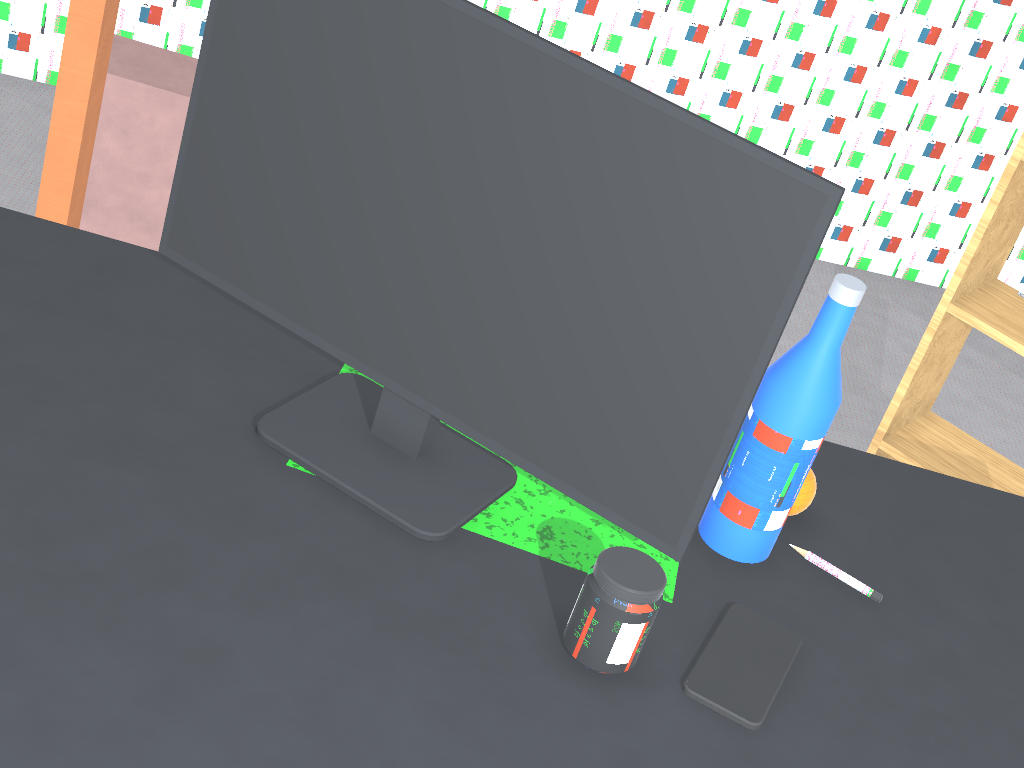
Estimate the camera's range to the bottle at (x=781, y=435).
1.57m

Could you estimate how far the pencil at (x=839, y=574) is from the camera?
1.66m

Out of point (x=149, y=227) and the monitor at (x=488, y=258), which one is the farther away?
Point (x=149, y=227)

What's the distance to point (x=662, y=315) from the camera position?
1.41m

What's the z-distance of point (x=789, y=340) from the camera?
4.26m

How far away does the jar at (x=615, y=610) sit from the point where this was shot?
1.40m

